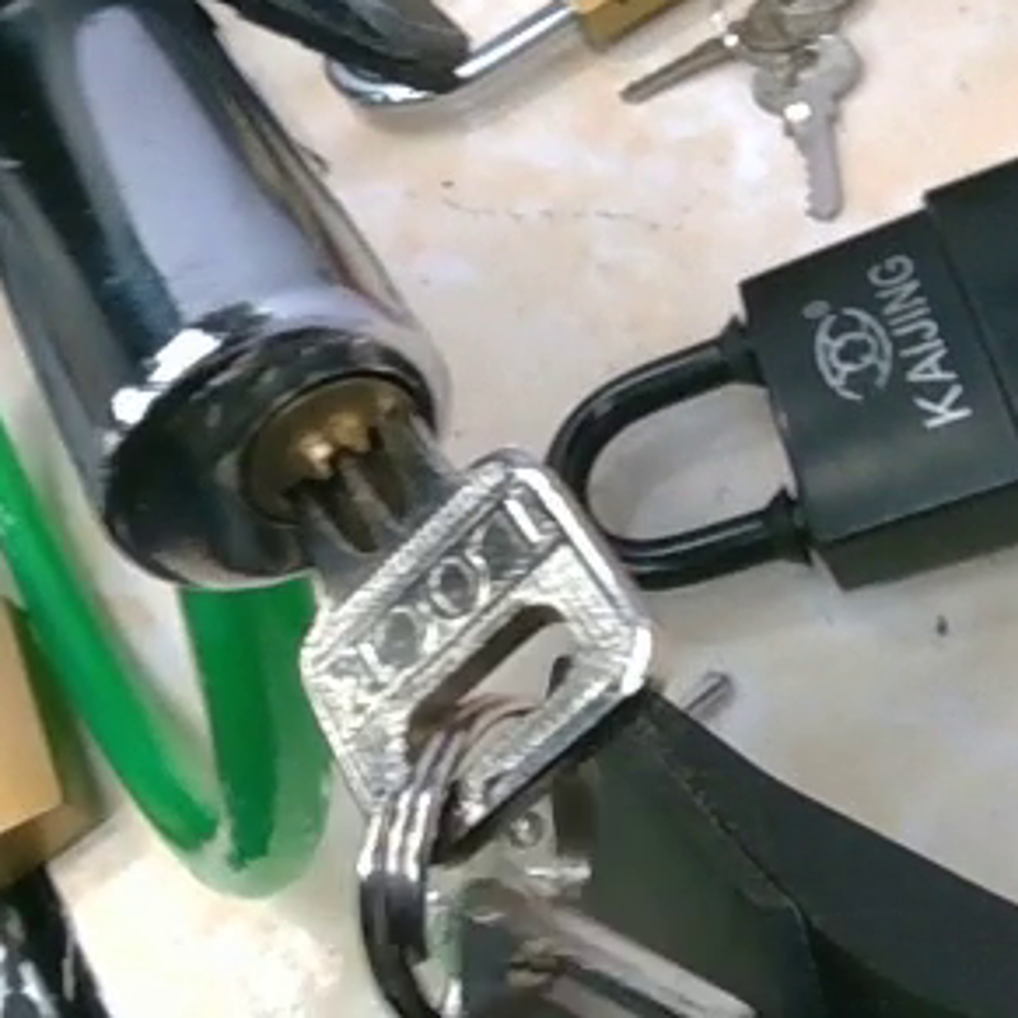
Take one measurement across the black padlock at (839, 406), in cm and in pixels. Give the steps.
Physical size ≈ 5.1 cm
Edges: (777, 271), (916, 573)
Size in the image = sqrt((916 - 777)^2 + (573 - 271)^2) = 332 px
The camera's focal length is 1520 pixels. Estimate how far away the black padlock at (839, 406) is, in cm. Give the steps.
Distance from the camera = focal length * physical size / size in the image = 1520 * 5.1 / 332 = 23.3 cm
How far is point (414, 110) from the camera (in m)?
0.333
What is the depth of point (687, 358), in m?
0.247
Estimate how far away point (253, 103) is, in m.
0.097
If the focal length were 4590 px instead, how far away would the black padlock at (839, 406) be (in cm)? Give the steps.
Distance from the camera = focal length * physical size / size in the image = 4590 * 5.1 / 332 = 70.5 cm
